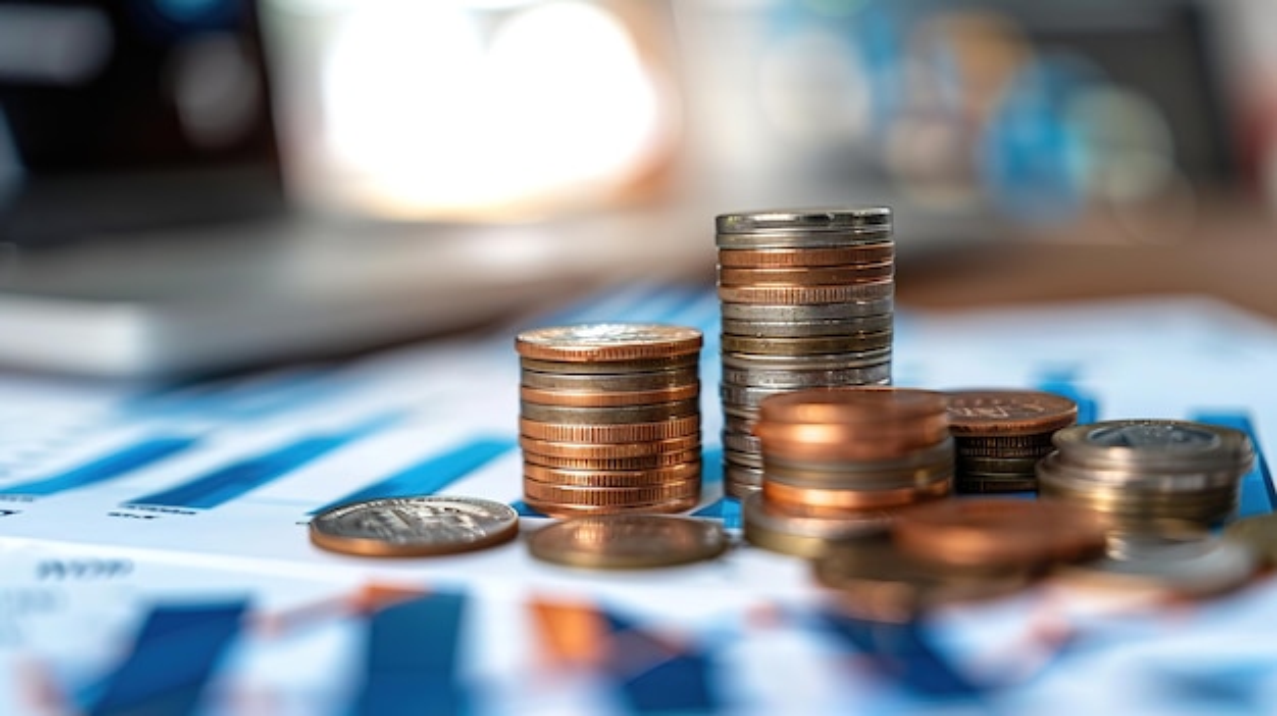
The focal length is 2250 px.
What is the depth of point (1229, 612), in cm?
23.3
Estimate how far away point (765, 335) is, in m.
0.290
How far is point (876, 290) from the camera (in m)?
0.293
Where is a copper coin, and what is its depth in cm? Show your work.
Position in the image: (904, 580)
Endpoints: (814, 574), (1027, 586)
Apparent size = √((1027 − 814)² + (586 − 574)²) = 213 px
True size ≈ 2.2 cm
Depth = focal length × true size ÷ apparent size = 2250 × 2.2 ÷ 213 = 23.2 cm
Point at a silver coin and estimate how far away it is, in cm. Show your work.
Position in the image: (413, 527)
Endpoints: (311, 531), (517, 521)
Apparent size = √((517 − 311)² + (531 − 521)²) = 206 px
True size ≈ 2.5 cm
Depth = focal length × true size ÷ apparent size = 2250 × 2.5 ÷ 206 = 27.3 cm
